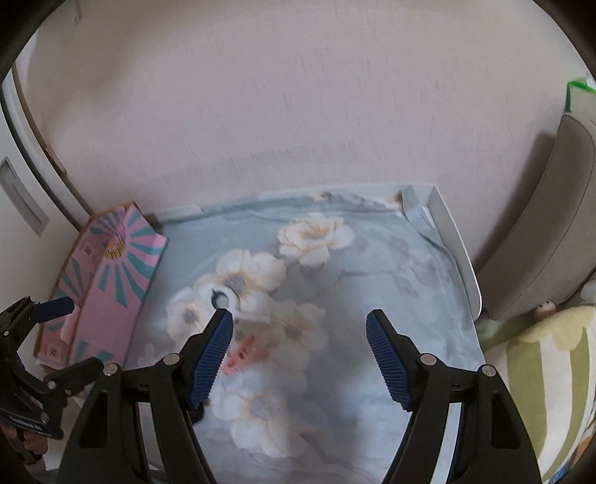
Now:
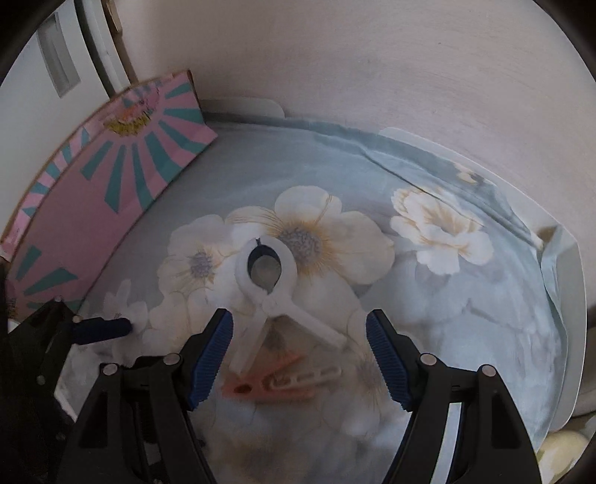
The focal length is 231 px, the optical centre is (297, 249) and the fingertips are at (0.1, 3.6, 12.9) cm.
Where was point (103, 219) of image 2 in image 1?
[119, 313]
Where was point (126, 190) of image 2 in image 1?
[127, 291]
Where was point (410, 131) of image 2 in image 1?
[275, 190]
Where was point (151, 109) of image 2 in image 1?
[123, 236]
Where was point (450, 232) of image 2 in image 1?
[319, 238]
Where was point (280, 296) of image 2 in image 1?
[233, 313]
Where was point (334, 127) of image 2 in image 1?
[233, 207]
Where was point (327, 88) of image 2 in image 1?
[218, 186]
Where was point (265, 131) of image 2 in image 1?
[195, 225]
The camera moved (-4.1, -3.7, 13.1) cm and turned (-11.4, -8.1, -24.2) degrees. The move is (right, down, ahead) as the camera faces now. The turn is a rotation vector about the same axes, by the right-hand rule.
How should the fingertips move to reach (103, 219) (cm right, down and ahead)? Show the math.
Same point in image 1: (119, 313)
Lens distortion: too large to triangulate
Depth ≈ 16.0 cm
Right of the camera ≈ -18.4 cm
Down from the camera ≈ -2.8 cm
From the fingertips = (right, down, depth) - fingertips = (-18.4, -2.8, 16.0) - (0.1, 3.6, 12.9) = (-18.5, -6.4, 3.1) cm
Between the fingers? no
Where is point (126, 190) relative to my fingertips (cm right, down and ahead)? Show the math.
Same point in image 1: (127, 291)
Lens distortion: too large to triangulate
Depth ≈ 17.4 cm
Right of the camera ≈ -16.6 cm
Down from the camera ≈ -5.7 cm
From the fingertips = (right, down, depth) - fingertips = (-16.6, -5.7, 17.4) - (0.1, 3.6, 12.9) = (-16.7, -9.3, 4.5) cm
Between the fingers? no
